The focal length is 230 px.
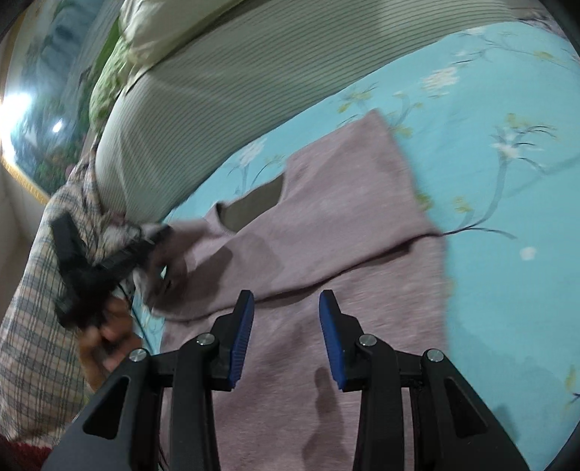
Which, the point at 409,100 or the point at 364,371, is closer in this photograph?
the point at 364,371

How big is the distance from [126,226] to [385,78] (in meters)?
0.885

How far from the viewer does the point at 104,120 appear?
46.8cm

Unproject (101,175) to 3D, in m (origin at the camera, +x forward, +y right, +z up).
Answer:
(0.539, -0.601, 0.195)

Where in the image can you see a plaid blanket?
[29, 327]

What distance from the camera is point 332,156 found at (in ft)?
0.917

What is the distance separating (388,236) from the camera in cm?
17.5

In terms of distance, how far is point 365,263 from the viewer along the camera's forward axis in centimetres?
18.9

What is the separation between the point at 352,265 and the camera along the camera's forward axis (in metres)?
0.196

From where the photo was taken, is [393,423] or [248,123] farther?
[248,123]

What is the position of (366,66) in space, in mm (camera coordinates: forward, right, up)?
(345, 149, 329)

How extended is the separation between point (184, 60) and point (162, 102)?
0.111 m

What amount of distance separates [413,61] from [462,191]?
0.302 m

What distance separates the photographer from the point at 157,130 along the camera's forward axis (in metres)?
0.448

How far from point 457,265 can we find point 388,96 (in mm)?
268

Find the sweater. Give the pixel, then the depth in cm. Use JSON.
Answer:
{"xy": [336, 216], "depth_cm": 23.6}

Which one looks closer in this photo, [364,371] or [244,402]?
[364,371]

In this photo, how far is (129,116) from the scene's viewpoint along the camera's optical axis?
411 millimetres

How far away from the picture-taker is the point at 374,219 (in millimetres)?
194
